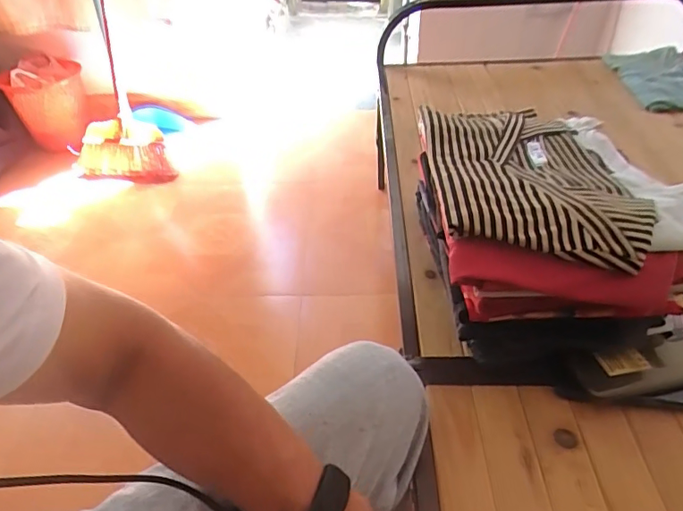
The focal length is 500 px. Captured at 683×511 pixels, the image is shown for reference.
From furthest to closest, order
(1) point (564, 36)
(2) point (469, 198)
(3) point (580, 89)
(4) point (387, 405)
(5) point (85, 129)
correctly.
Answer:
(1) point (564, 36) → (5) point (85, 129) → (3) point (580, 89) → (2) point (469, 198) → (4) point (387, 405)

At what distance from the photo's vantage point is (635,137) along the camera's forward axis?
3.341ft

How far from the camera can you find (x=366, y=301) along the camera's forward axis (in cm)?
119.6

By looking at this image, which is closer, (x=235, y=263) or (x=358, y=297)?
(x=358, y=297)

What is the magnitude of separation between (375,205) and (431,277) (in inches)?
33.68

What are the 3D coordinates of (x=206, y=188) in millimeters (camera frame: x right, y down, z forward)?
(-419, -206, 1552)

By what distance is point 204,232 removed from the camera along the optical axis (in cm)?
150.0

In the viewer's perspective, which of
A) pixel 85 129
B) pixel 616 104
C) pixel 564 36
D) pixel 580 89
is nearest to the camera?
pixel 616 104

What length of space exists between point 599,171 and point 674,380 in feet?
0.803

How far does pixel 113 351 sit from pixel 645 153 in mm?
1050

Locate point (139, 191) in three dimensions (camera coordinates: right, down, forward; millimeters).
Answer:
(-644, -203, 1594)

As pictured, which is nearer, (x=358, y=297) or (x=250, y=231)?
(x=358, y=297)

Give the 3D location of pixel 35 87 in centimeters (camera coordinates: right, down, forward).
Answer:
(-99.1, -54.5, 162.3)

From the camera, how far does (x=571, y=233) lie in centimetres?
47.5

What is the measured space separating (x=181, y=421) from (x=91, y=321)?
9.3 centimetres

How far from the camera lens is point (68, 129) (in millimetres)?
1684

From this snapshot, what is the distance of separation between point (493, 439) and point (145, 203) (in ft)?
4.544

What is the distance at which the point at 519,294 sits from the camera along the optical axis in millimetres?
492

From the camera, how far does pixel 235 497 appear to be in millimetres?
345

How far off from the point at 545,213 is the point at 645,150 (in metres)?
0.682

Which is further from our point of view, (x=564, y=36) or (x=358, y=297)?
(x=564, y=36)

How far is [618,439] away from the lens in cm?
48.9

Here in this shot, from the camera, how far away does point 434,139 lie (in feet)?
2.046
